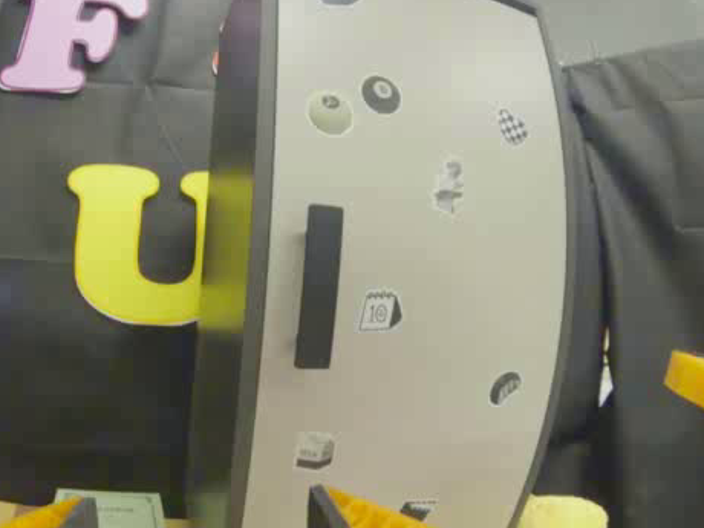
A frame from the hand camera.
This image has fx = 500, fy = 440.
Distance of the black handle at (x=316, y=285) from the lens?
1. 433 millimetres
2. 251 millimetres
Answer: 1.
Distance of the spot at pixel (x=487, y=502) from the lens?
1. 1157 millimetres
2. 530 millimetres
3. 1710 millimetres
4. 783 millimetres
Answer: 2.
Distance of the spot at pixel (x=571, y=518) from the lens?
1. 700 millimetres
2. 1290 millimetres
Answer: 1.
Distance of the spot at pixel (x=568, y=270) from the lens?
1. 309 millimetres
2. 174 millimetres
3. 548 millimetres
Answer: 3.
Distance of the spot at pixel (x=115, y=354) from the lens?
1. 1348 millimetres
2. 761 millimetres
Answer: 2.
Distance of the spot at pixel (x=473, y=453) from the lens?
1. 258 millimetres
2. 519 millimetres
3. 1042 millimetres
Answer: 2.
